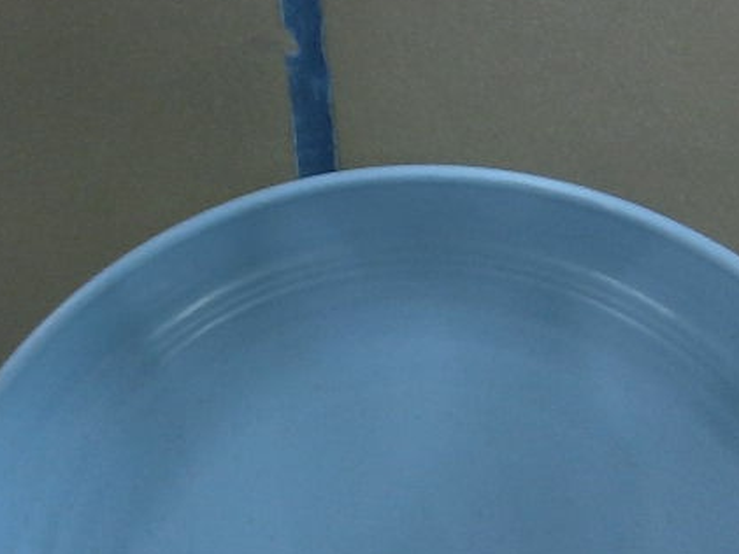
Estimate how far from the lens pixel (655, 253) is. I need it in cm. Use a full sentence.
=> The distance between the lens and pixel (655, 253) is 15.4 centimeters.
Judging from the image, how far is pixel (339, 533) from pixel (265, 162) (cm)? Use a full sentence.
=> The real-world distance between pixel (339, 533) and pixel (265, 162) is approximately 8.3 centimeters.
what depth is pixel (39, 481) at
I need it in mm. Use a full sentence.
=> The camera is separated from pixel (39, 481) by 163 millimeters.
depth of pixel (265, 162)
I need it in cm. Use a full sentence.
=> From the lens, pixel (265, 162) is about 18.5 centimeters away.
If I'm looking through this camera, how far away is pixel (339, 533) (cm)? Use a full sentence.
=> Seen from the camera, pixel (339, 533) lies at a depth of 16.6 centimeters.
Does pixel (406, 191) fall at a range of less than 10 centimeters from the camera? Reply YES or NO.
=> NO
